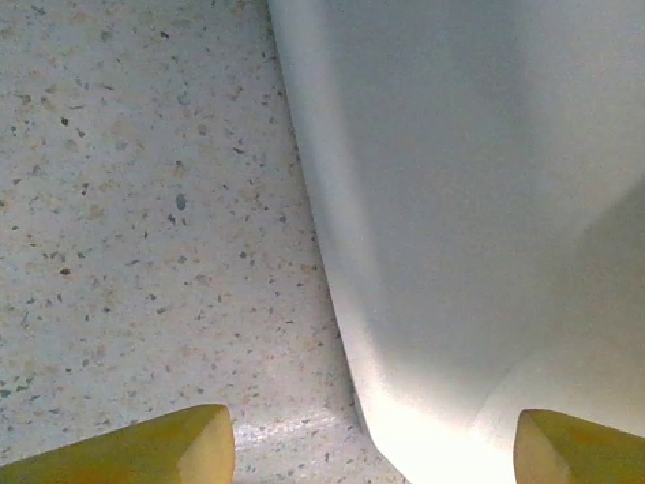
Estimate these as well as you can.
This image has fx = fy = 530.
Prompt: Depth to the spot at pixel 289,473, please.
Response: About 8.6 in.

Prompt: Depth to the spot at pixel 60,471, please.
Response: About 2.8 in.

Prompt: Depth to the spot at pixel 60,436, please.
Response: About 6.9 in.

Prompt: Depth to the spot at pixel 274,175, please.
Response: About 7.7 in.

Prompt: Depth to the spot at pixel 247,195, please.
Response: About 7.6 in.

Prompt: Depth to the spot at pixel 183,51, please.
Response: About 6.9 in.

